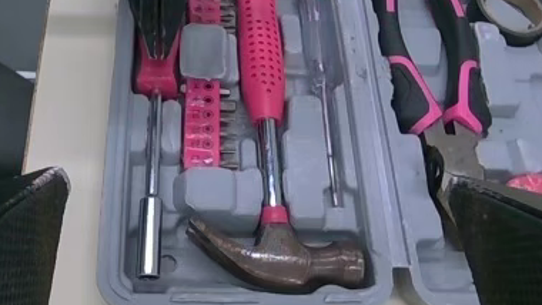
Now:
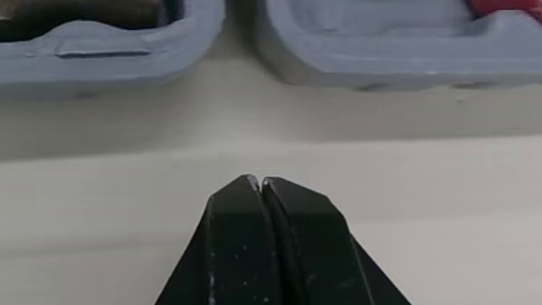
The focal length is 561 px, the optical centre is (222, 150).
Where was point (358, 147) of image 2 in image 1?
out of view
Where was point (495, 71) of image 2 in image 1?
out of view
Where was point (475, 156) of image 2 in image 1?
out of view
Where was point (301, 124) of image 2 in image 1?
out of view
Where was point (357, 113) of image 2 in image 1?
out of view
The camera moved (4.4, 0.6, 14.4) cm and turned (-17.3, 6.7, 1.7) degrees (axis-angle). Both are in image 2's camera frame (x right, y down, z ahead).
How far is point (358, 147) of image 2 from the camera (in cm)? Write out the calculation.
In image 1: out of view, so can't triangulate
Estimated depth ≈ 12.6 cm
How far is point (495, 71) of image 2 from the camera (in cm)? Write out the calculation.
In image 1: out of view, so can't triangulate
Estimated depth ≈ 11.7 cm
